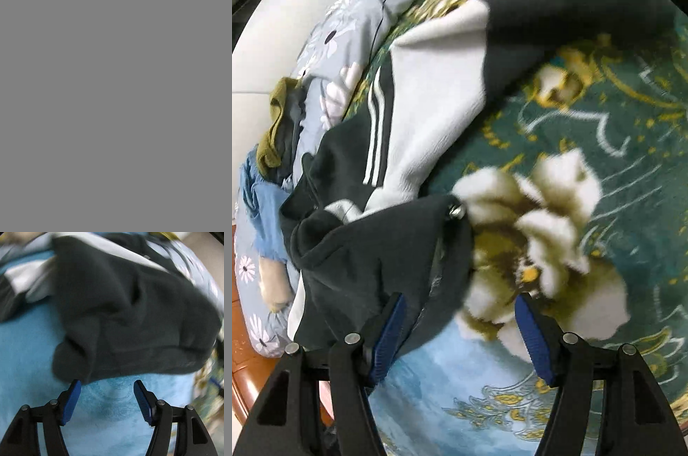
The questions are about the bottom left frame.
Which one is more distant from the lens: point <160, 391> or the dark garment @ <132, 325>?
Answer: point <160, 391>
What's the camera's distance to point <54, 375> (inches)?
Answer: 5.5 inches
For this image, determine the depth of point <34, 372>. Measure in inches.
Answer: 5.1 inches
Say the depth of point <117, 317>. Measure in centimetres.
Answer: 14.6 centimetres
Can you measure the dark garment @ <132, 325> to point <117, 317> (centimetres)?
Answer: 2.6 centimetres
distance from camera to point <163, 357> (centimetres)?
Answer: 17.7 centimetres
